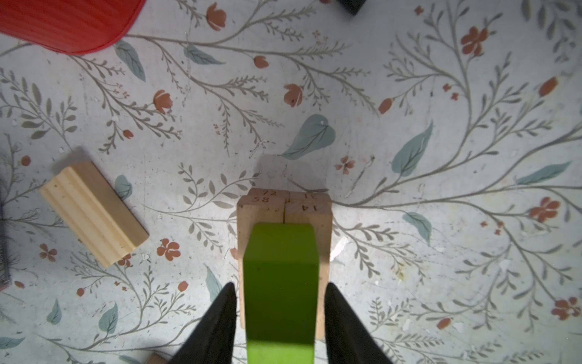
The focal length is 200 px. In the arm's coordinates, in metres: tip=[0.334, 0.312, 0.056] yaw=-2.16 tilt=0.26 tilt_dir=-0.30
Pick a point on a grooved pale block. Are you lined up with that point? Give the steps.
Grooved pale block: at (94, 214)
Where the gripper would land: (278, 294)
Error right in the image: about -0.117 m
Error up in the image: about 0.020 m
Image right, in the arm's axes = (cos(yaw), sin(yaw)) = (cos(-2.16), sin(-2.16)) = (-0.556, -0.831)
Image up, in the arm's axes = (-sin(yaw), cos(yaw)) = (0.831, -0.556)
Move = error right * image right + error up * image up = -0.117 * (-0.556, -0.831) + 0.020 * (0.831, -0.556) = (0.082, 0.086) m
New position = tip + move = (0.334, 0.312) + (0.082, 0.086) = (0.416, 0.398) m
Length of the move = sqrt(0.082^2 + 0.086^2) = 0.119 m
Lined up (within 0.02 m)? 0.119 >= 0.02, so no
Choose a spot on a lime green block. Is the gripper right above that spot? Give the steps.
Lime green block: at (281, 267)
Where the gripper would land: (278, 294)
Error right in the image: about 0.001 m
Error up in the image: about 0.021 m
Image right, in the arm's axes = (cos(yaw), sin(yaw)) = (cos(-2.16), sin(-2.16)) = (-0.556, -0.831)
Image up, in the arm's axes = (-sin(yaw), cos(yaw)) = (0.831, -0.556)
Move = error right * image right + error up * image up = 0.001 * (-0.556, -0.831) + 0.021 * (0.831, -0.556) = (0.017, -0.013) m
New position = tip + move = (0.334, 0.312) + (0.017, -0.013) = (0.351, 0.299) m
Length of the move = sqrt(0.017^2 + (-0.013)^2) = 0.021 m
Lined up (within 0.02 m)? 0.021 >= 0.02, so no
